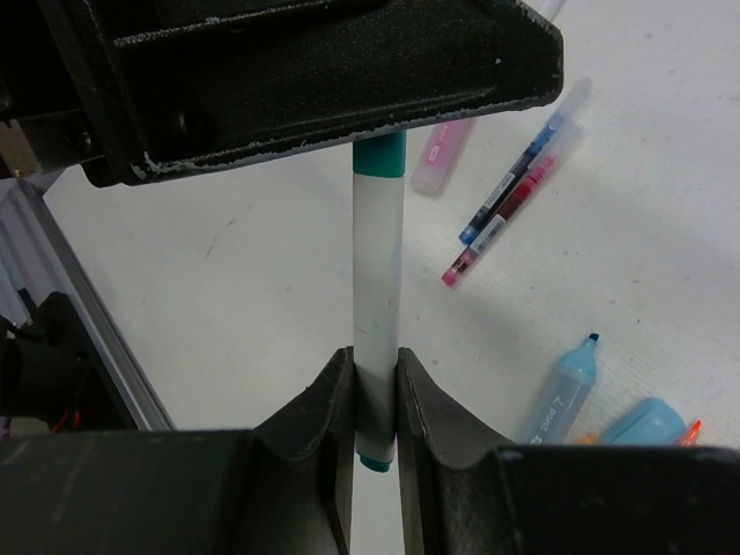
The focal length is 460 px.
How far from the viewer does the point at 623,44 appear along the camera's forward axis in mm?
320

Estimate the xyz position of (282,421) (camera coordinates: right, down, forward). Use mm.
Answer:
(-18, 26, 87)

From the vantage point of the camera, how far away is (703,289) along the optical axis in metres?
0.260

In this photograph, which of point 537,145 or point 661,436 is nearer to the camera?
point 661,436

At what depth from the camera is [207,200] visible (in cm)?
42.7

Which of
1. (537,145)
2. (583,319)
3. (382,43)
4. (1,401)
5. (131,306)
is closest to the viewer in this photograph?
(382,43)

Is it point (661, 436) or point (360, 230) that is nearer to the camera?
point (360, 230)

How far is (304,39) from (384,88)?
0.055ft

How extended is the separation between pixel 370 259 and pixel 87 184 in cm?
52.2

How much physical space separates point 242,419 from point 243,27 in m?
0.317

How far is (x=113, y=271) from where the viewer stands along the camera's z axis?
1.474 feet

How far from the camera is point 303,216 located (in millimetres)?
381

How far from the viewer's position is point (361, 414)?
0.427ft

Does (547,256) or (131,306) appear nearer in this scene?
(547,256)

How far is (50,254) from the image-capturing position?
19.10 inches

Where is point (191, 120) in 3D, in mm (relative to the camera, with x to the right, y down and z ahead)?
(-37, -32, 88)

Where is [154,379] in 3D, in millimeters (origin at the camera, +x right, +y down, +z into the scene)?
(-195, 82, 392)

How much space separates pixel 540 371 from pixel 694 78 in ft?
0.718

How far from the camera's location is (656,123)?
0.972ft

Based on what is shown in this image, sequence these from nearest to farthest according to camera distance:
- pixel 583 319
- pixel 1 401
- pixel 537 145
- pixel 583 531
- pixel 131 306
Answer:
1. pixel 583 531
2. pixel 583 319
3. pixel 537 145
4. pixel 1 401
5. pixel 131 306

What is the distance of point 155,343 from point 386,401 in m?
0.341

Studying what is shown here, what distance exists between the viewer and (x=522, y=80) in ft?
0.276

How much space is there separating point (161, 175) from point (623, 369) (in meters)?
0.265
